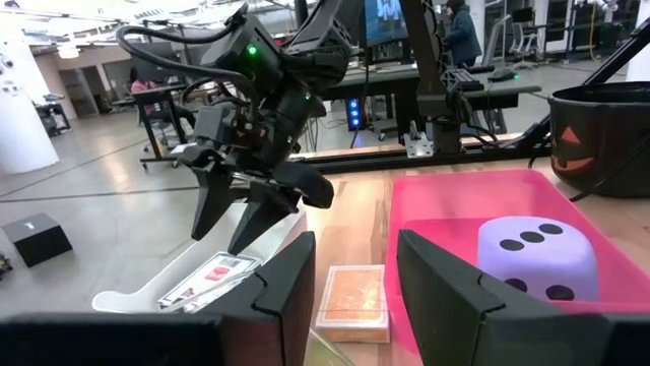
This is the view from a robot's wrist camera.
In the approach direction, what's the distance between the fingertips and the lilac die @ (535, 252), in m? 0.120 meters
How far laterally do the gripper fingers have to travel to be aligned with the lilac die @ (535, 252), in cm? 14.7 centimeters right
